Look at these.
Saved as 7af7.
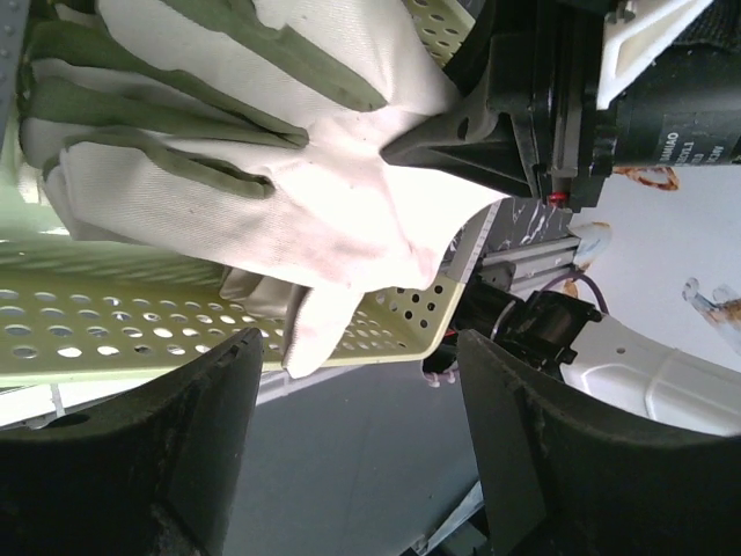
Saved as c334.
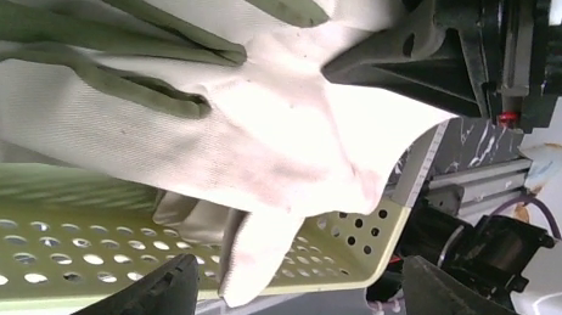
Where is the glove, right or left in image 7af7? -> left
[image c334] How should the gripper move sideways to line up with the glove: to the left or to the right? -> left
